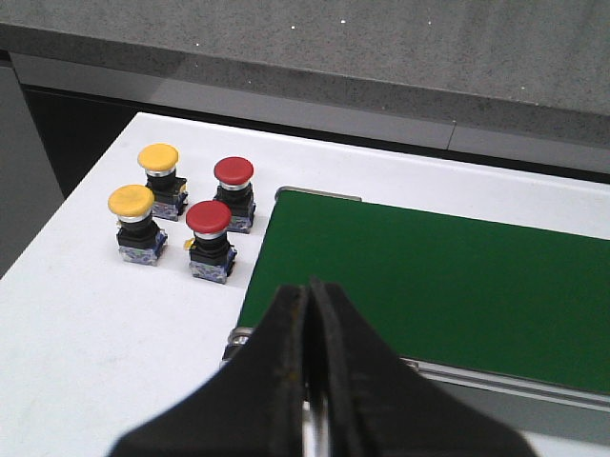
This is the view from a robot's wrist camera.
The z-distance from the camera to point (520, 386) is 318 millimetres.
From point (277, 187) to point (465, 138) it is 242 millimetres.
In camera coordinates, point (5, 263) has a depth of 1003 millimetres.
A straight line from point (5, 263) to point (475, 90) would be 982 millimetres long.
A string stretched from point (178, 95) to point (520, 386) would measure 510 millimetres.
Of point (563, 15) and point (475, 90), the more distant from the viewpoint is point (563, 15).
